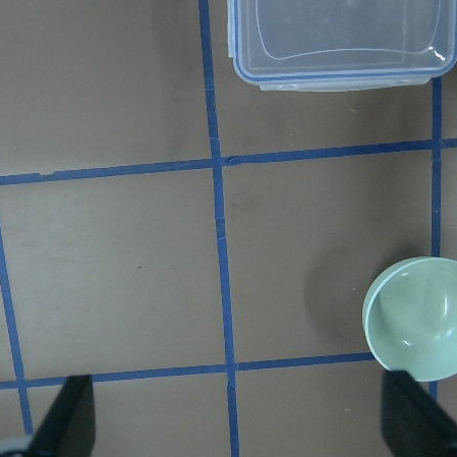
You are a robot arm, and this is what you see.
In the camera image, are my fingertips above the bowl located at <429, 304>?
Nope.

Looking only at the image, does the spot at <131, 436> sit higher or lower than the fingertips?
Lower.

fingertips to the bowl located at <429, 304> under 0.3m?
Nope.

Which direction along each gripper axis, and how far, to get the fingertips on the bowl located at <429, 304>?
0.245m right, 0.087m down and 0.367m forward.

